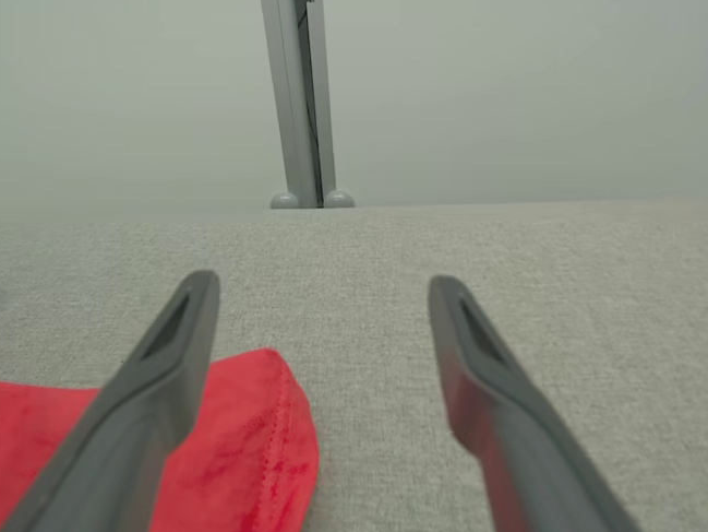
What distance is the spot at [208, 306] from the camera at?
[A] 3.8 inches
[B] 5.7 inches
[A]

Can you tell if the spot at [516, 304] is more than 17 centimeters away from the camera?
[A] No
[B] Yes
[B]

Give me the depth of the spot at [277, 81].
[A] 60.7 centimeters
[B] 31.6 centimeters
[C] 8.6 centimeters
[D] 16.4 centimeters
[A]

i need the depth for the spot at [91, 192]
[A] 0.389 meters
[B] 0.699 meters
[B]

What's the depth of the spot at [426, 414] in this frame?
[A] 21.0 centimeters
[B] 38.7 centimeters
[A]

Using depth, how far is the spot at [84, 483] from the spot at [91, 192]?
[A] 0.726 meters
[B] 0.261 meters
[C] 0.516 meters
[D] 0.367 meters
[A]

